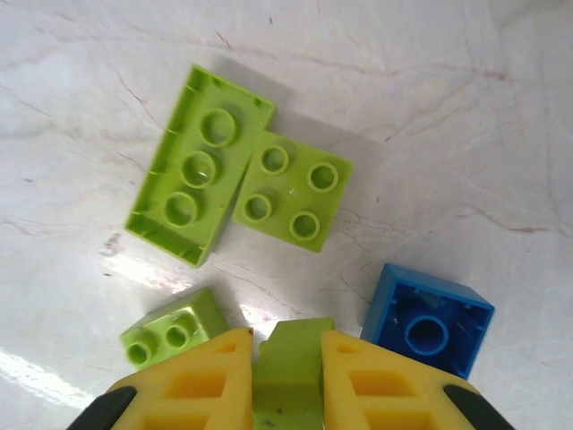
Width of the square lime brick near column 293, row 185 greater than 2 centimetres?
Yes.
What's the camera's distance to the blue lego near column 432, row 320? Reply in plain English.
Measured from the camera, the blue lego near column 432, row 320 is 11.1 centimetres away.
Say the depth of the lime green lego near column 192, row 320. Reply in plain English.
The camera is separated from the lime green lego near column 192, row 320 by 12.4 centimetres.
